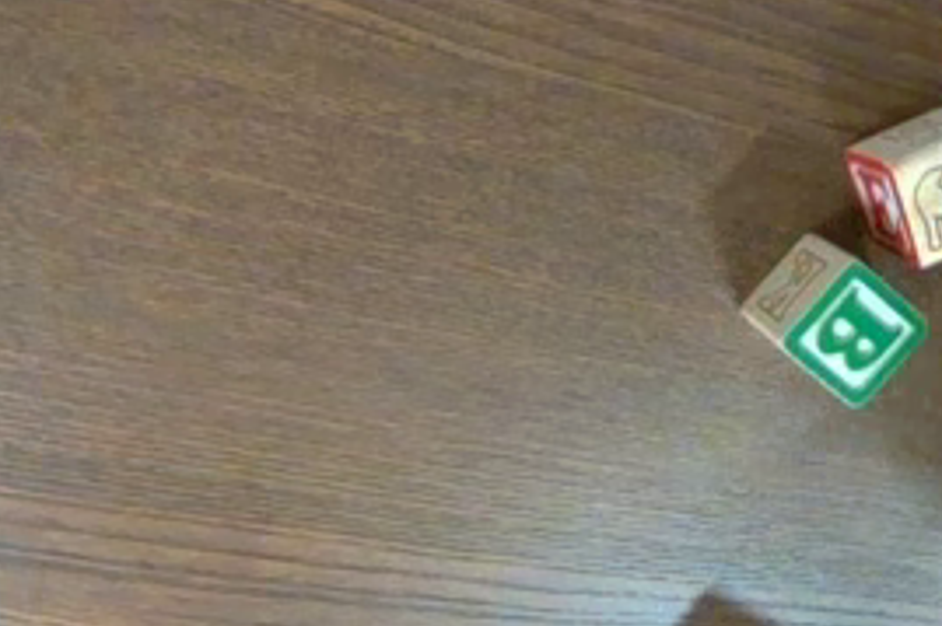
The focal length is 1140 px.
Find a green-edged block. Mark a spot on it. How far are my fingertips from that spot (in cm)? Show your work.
Where the fingertips would meet: at (484, 590), depth ≈ 9.5 cm
Green-edged block: at (859, 330), depth ≈ 29.1 cm
Forward = object depth - fingertip depth = 29.1 - 9.5 = 19.6 cm
Right of the fingertips ≈ 9.4 cm
Down from the fingertips ≈ 0.3 cm
Straight-line distance = sqrt(forward^2 + right^2 + down^2) = sqrt(19.6^2 + 9.4^2 + 0.3^2) = 21.7 cm
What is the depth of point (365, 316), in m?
0.307
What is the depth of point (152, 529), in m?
0.310
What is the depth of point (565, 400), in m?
0.318
